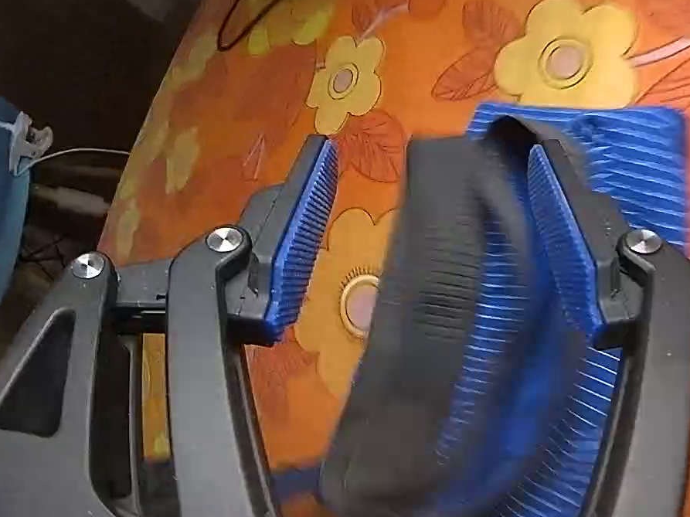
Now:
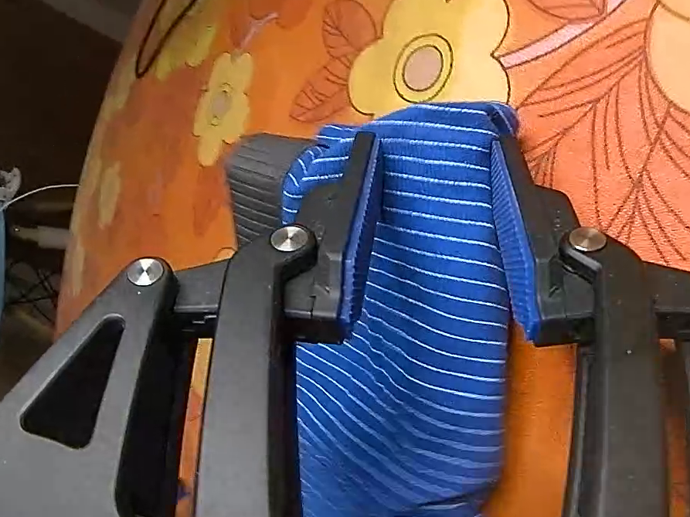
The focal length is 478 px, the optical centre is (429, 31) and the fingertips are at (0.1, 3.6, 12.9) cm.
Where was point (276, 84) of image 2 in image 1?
[412, 66]
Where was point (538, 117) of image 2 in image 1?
[659, 102]
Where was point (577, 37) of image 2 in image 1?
[686, 48]
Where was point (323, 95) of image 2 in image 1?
[467, 78]
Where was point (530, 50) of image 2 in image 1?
[652, 55]
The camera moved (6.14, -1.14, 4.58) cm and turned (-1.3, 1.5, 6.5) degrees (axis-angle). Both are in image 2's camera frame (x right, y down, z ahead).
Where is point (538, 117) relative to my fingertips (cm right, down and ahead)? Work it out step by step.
Same point in image 1: (659, 102)
Lens distortion: too large to triangulate
Depth ≈ 14.0 cm
Right of the camera = (x - centre x) * depth / focal length = (538 - 429) * 14.0 / 478 = 3.2 cm
Down from the camera = (y - centre y) * depth / focal length = (117 - 31) * 14.0 / 478 = 2.5 cm
Offset = (right, down, depth) - fingertips = (3.2, 2.5, 14.0) - (0.1, 3.6, 12.9) = (3.1, -1.1, 1.1) cm
Between the fingers? maybe
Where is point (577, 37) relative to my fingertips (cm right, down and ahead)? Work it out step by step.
Same point in image 1: (686, 48)
Lens distortion: too large to triangulate
Depth ≈ 14.4 cm
Right of the camera = (x - centre x) * depth / focal length = (577 - 429) * 14.4 / 478 = 4.5 cm
Down from the camera = (y - centre y) * depth / focal length = (37 - 31) * 14.4 / 478 = 0.2 cm
Offset = (right, down, depth) - fingertips = (4.5, 0.2, 14.4) - (0.1, 3.6, 12.9) = (4.4, -3.4, 1.5) cm
Between the fingers? no
